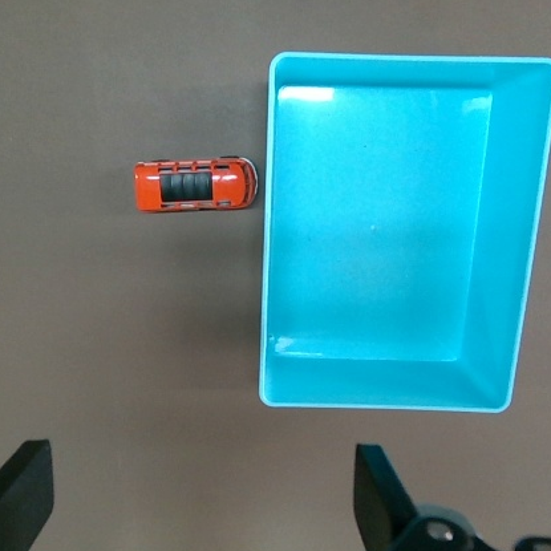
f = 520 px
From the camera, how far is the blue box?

21.1 inches.

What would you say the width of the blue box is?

10.0 inches.

